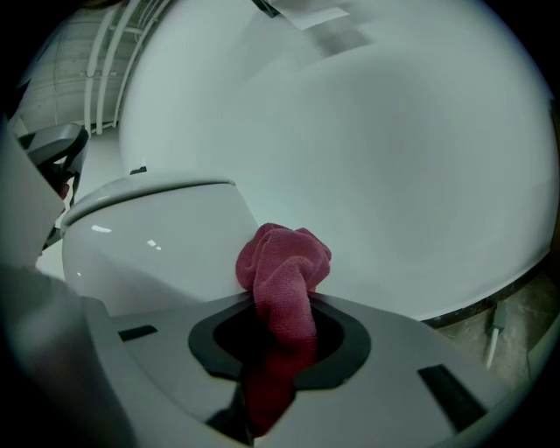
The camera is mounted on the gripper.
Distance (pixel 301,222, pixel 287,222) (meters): 0.033
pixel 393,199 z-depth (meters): 0.188
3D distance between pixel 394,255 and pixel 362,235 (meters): 0.081
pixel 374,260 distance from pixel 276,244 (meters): 0.249
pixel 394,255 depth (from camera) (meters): 0.216
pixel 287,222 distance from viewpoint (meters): 0.296
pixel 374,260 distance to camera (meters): 0.238
